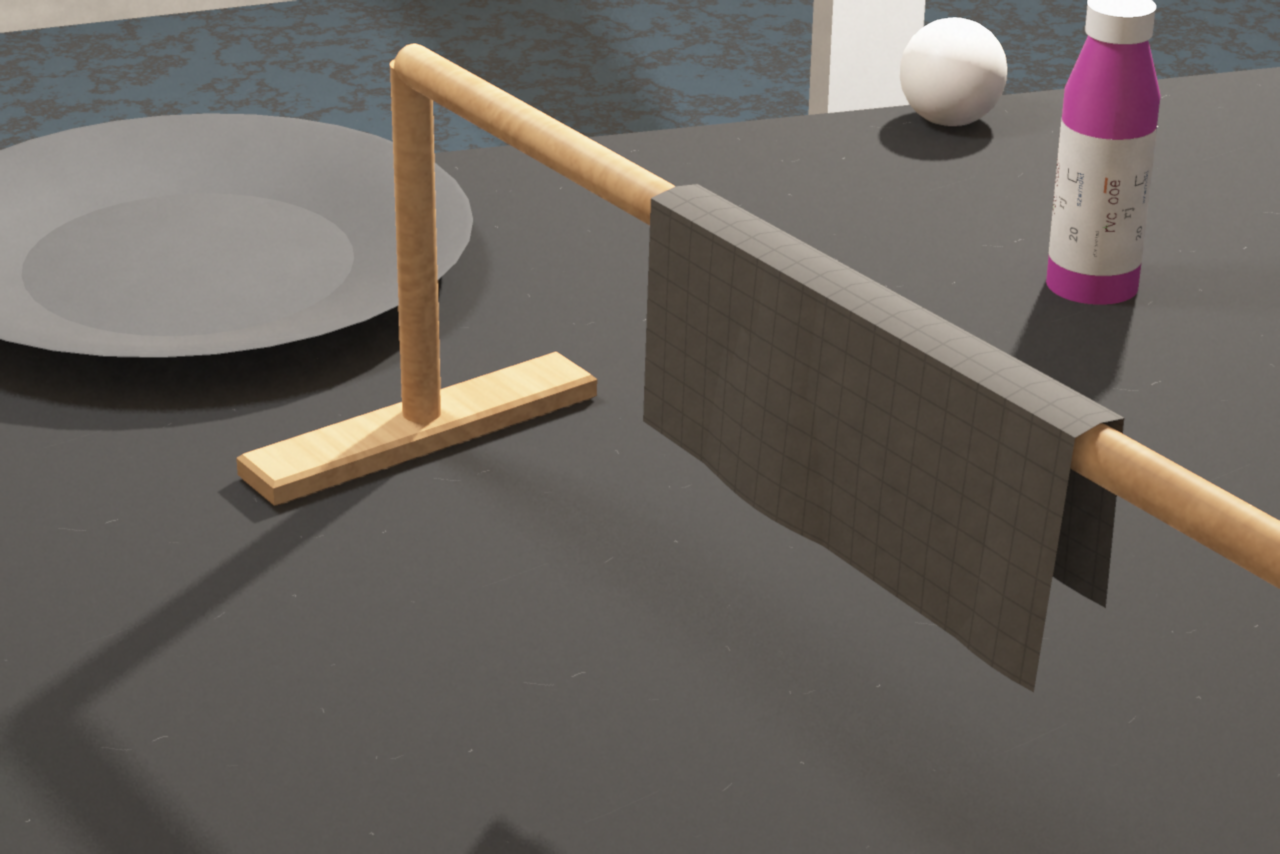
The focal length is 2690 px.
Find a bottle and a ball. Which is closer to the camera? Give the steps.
Bottle: at (1105, 157), depth ≈ 121.6 cm
Ball: at (953, 72), depth ≈ 139.9 cm
Comparison: 121.6 < 139.9
Closer: bottle
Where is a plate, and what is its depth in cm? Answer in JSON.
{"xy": [202, 234], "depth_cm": 129.7}
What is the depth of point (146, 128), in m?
1.37
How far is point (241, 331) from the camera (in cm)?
120.5
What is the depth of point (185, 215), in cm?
131.5
